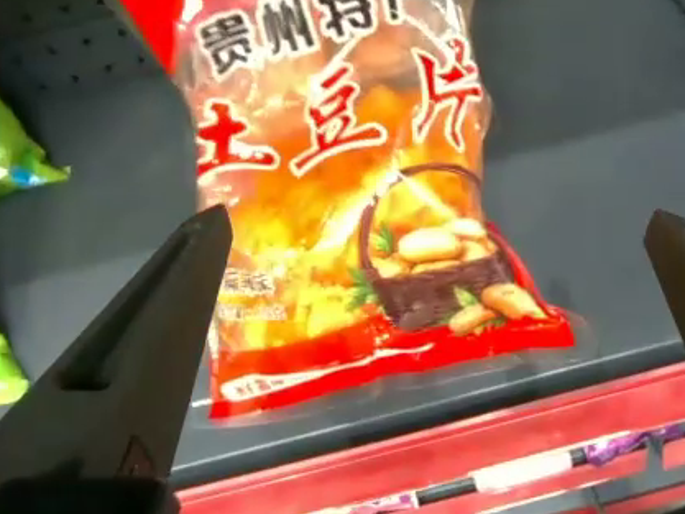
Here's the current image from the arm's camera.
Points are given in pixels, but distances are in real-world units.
how far between point column 516, row 345 and point column 431, row 2
Use a full sentence.
=> The segment joining point column 516, row 345 and point column 431, row 2 has a length of 16.5 cm.
In the actual world, point column 214, row 419 is how far from the red bag seen at column 353, row 192? Use a full sentence.
=> Taking depth into account, point column 214, row 419 and the red bag seen at column 353, row 192 are 13.5 cm apart.
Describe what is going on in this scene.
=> A gripper with two dark fingers is held open around a shiny snack package lying on a dark gray shelf. The package is red, orange and yellow with large Chinese characters, and parts of bright green items show at the left edge. A red strip runs along the front of the shelf.
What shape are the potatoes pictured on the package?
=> Rounded ovals
Is point column 514, row 196 nearer the camera than the red bag seen at column 353, row 192 is?
=> no
the depth at point column 363, row 298? Use a full sentence.
=> From where the picture was taken, point column 363, row 298 is about 24.7 cm away.
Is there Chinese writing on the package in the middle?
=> Yes, it has large Chinese characters printed on it.
